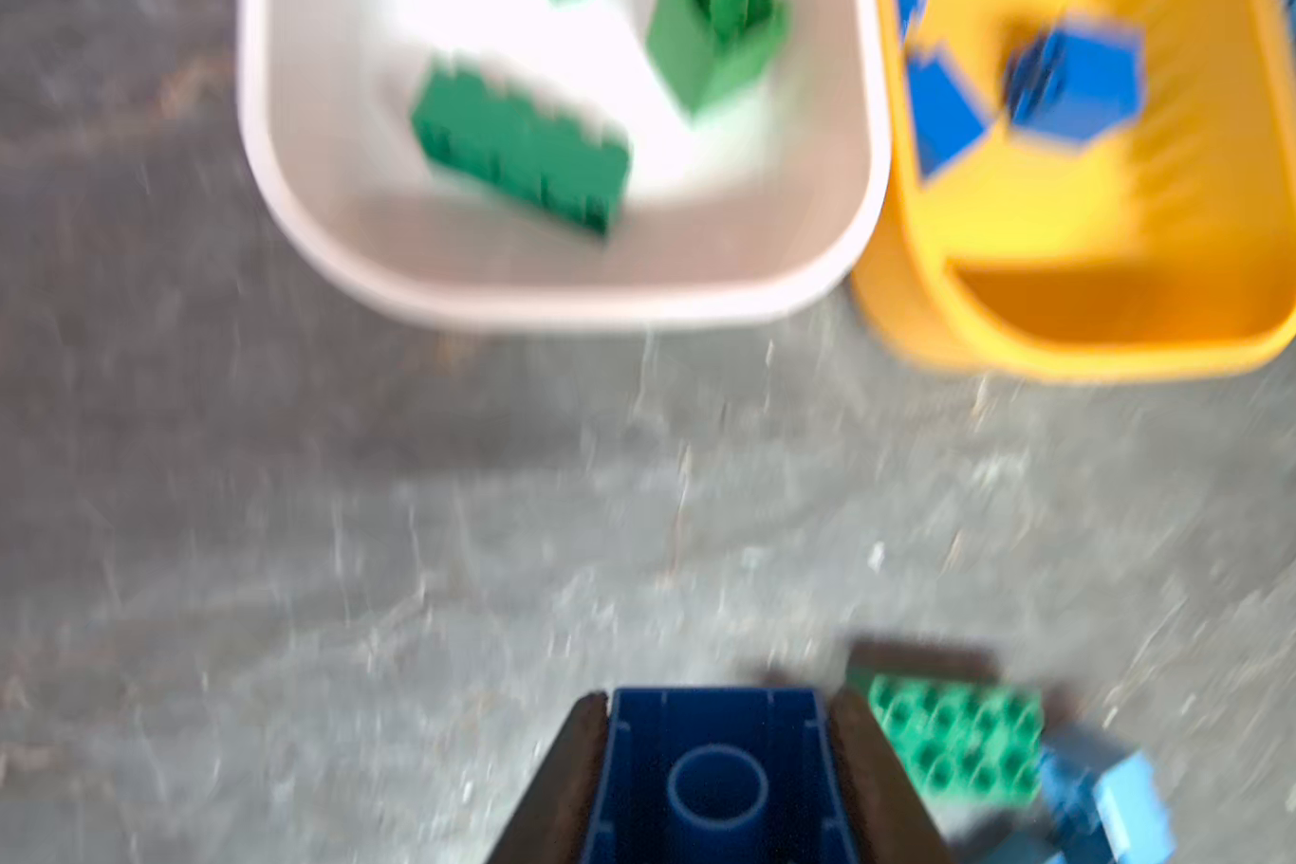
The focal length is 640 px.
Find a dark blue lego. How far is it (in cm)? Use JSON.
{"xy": [738, 793], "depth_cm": 8.7}
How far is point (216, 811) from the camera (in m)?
0.178
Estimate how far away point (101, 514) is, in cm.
18.2
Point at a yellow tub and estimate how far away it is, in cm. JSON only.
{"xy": [1131, 260], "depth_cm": 28.0}
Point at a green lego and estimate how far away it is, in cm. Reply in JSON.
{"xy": [719, 15], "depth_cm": 21.0}
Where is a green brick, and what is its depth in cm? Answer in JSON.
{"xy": [486, 134], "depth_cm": 19.0}
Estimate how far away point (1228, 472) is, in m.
0.282
